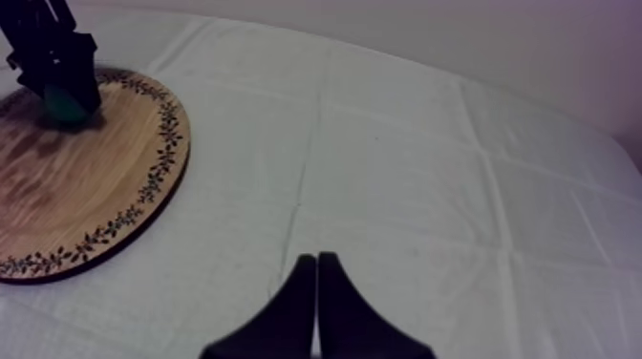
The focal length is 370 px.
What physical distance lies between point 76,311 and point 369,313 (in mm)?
249

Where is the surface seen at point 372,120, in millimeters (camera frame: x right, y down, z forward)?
(50, -75, 460)

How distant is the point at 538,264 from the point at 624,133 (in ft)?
1.861

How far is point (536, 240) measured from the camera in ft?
1.242

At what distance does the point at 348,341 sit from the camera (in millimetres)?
71

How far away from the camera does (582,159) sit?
0.538 metres

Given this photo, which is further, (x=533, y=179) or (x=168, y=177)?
(x=533, y=179)

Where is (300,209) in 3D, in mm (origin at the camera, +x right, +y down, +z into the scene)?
(-28, 26, 336)

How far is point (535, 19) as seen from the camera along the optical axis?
1.728ft

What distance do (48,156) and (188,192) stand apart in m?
0.166

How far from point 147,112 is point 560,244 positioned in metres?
0.503

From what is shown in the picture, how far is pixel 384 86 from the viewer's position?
52.9 centimetres

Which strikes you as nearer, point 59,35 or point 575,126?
point 59,35

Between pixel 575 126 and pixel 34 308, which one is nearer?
pixel 34 308

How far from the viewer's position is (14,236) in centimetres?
23.1

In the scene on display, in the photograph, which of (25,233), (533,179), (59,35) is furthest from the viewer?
(533,179)

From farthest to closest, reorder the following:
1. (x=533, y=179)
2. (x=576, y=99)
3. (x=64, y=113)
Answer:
(x=576, y=99) → (x=533, y=179) → (x=64, y=113)

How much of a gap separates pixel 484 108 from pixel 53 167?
597 millimetres

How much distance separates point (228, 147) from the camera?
0.372 meters

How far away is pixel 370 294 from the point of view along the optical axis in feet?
0.959

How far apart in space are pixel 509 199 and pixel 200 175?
0.352 meters

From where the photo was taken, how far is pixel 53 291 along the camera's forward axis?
0.720 feet

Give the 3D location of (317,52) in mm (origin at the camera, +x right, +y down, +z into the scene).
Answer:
(-22, -202, 558)
